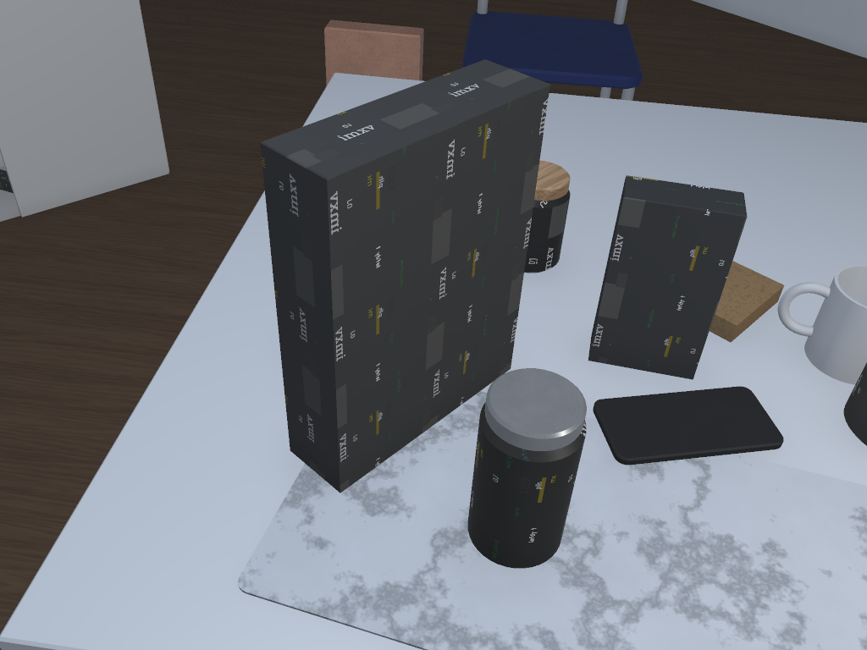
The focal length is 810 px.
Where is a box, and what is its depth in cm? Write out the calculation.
Location: (665, 274)
Edge pixels: (607, 264), (722, 288)
Size in the image = sqrt((722 - 607)**2 + (288 - 264)**2) = 117 px
Real size ~ 9.7 cm
Distance = focal length * real size / size in the image = 810 * 9.7 / 117 = 67.2 cm
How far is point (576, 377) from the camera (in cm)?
73.7
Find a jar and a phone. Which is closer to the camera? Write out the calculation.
Jar: at (526, 466), depth ~ 50.2 cm
Phone: at (686, 425), depth ~ 68.2 cm
Compare the depths: 50.2 < 68.2
Closer: jar
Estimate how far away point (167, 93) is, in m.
2.857
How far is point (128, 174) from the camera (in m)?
2.327
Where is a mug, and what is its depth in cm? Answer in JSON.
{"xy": [835, 323], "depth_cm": 73.1}
